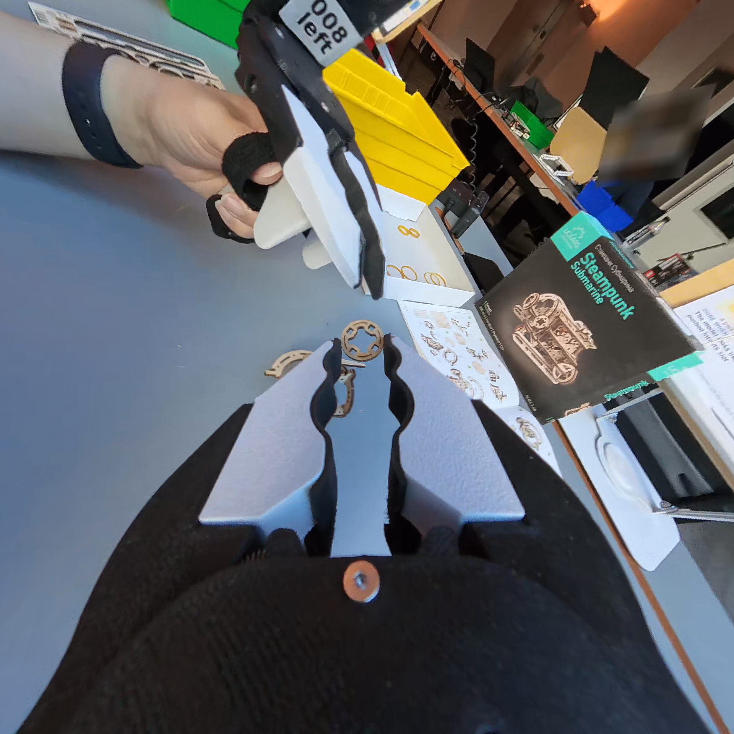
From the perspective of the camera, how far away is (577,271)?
1.172 feet

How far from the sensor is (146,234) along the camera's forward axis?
0.251m

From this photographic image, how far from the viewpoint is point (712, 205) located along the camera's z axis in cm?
302.9

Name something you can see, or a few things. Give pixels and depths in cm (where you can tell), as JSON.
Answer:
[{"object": "black kit box", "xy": [576, 325], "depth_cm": 36.0}, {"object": "small round wooden ring", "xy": [362, 340]}, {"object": "grey table", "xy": [119, 317], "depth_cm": 20.8}]

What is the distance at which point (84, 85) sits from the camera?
191 mm

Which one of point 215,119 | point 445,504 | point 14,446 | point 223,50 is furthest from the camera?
point 223,50

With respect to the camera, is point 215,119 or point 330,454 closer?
point 330,454

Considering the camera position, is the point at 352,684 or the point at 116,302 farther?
the point at 116,302

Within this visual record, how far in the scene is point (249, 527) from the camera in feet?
0.205

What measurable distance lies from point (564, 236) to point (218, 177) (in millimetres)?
372

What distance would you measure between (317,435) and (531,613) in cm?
5.6

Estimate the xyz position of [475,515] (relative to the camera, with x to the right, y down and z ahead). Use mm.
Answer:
(22, 31, 64)

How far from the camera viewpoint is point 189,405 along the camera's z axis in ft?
0.666

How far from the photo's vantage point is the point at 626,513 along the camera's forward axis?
15.65 inches

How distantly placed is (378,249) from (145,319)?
172 millimetres

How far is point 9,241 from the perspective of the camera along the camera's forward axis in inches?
7.78

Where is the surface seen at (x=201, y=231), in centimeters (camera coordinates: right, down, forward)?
(-15.1, -12.4, 28.0)

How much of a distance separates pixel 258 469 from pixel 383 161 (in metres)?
0.482
